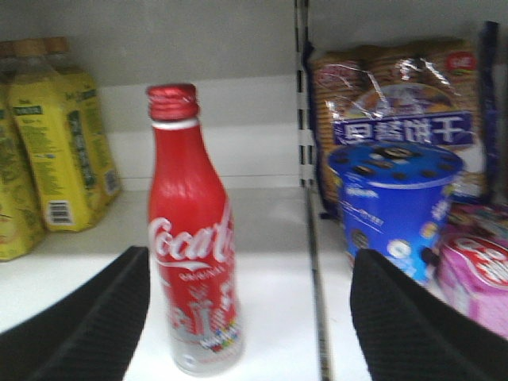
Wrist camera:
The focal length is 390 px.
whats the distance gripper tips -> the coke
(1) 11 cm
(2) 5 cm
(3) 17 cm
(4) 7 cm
1
